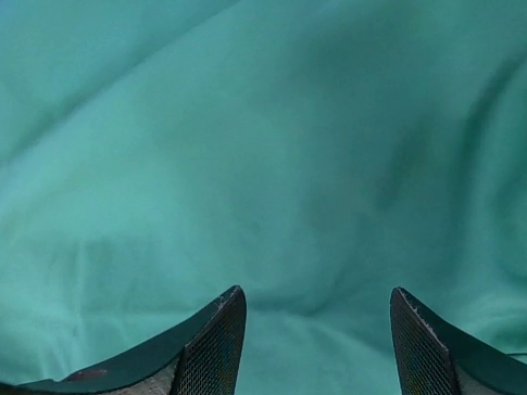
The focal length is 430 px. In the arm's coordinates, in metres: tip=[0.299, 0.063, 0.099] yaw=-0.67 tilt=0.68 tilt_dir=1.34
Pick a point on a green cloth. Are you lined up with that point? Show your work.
Green cloth: at (320, 149)
Going straight down, the gripper lands at: (366, 244)
Offset right in the picture ≈ -0.024 m
Offset up in the picture ≈ 0.048 m
Picture right, in the arm's axes = (cos(yaw), sin(yaw)) = (cos(-0.67), sin(-0.67)) = (0.784, -0.621)
Picture up, in the arm's axes = (-sin(yaw), cos(yaw)) = (0.621, 0.784)
Move = offset right × picture right + offset up × picture up = -0.024 × (0.784, -0.621) + 0.048 × (0.621, 0.784) = (0.011, 0.053) m
New position = tip + move = (0.299, 0.063) + (0.011, 0.053) = (0.310, 0.116) m
Length of the move = √(0.011² + 0.053²) = 0.054 m
Lined up (within 0.02 m)? 0.054 ≥ 0.02, so no
